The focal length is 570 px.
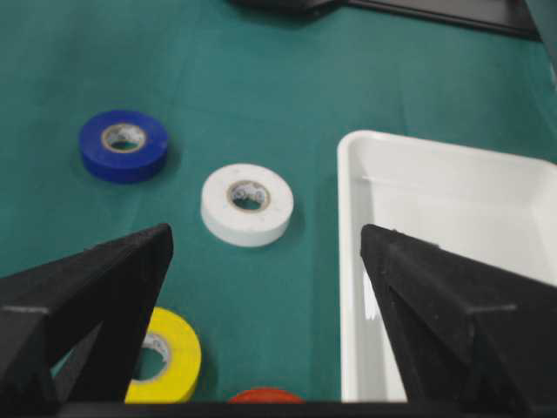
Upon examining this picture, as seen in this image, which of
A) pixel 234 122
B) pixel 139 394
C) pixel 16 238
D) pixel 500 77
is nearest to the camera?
pixel 139 394

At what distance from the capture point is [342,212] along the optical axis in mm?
432

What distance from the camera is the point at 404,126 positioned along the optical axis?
0.588 metres

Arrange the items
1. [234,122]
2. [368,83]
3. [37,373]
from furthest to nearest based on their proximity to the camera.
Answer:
[368,83] > [234,122] > [37,373]

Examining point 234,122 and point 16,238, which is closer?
point 16,238

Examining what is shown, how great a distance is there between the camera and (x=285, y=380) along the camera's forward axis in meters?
0.376

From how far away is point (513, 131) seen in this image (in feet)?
2.020

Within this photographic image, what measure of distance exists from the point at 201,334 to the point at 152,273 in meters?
0.258

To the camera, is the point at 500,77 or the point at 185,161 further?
the point at 500,77

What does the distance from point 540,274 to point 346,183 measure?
18.7 centimetres

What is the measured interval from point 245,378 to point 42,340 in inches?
11.82

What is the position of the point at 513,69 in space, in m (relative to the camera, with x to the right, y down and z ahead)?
(0.297, -0.184, 0.707)

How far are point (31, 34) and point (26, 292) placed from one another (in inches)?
22.23

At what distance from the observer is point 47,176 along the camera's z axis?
458 mm

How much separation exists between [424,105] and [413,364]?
1.765 ft

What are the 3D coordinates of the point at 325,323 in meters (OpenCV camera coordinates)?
(0.036, 0.078, 0.411)

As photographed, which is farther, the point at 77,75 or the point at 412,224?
the point at 77,75

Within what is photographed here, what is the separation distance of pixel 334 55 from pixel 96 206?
1.140 ft

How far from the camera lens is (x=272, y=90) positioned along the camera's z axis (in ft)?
1.935

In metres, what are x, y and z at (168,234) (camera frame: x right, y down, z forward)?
(-0.028, 0.005, 0.149)

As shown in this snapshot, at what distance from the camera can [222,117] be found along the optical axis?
1.792ft

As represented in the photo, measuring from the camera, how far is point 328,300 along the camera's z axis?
1.392 feet

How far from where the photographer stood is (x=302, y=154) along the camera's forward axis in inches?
20.88
